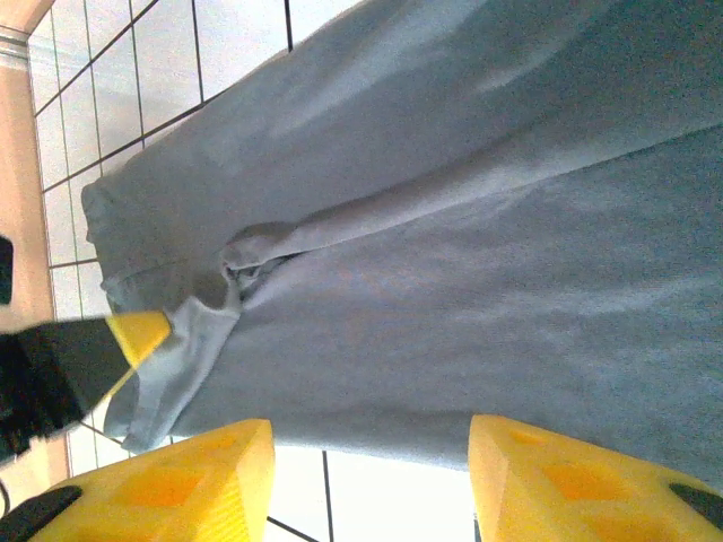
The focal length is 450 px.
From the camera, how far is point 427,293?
0.212 m

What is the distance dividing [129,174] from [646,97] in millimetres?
399

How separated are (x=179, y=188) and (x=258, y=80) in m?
0.122

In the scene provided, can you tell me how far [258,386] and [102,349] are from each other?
0.099 metres

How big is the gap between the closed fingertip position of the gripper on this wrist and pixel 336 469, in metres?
0.191

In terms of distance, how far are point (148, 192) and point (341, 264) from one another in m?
0.231

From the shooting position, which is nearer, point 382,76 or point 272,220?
point 382,76

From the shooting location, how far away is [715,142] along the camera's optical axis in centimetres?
13.9

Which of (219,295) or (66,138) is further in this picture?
(66,138)

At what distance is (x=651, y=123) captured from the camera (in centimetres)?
14.9

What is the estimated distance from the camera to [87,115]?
0.467 metres

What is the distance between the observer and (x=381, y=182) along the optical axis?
0.224 m

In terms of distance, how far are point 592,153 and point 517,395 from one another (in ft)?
0.328

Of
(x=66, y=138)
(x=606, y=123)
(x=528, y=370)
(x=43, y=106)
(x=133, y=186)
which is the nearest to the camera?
(x=606, y=123)

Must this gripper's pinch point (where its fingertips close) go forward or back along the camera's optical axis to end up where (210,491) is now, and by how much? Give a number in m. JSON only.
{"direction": "back", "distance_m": 0.030}

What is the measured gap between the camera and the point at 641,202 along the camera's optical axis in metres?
0.153

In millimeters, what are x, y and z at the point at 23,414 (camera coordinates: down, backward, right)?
(73, -231, -177)

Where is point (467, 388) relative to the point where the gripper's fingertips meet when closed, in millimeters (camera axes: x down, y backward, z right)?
(17, -109, 46)

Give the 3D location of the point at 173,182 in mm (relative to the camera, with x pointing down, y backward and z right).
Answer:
(-75, -357, -151)

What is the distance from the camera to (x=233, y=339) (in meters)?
0.320

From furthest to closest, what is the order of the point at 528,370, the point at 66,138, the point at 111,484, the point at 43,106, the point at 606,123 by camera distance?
the point at 43,106 → the point at 66,138 → the point at 528,370 → the point at 606,123 → the point at 111,484

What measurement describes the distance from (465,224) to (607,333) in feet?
0.232

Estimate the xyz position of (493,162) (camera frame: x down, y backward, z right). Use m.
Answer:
(-0.047, -0.185, 0.055)

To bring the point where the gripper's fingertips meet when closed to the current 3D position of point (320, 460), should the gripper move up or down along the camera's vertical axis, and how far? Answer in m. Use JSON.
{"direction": "down", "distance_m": 0.079}

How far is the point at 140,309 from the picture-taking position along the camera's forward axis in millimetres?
417

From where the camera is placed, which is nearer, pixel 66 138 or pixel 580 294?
pixel 580 294

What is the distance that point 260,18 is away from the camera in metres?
0.276
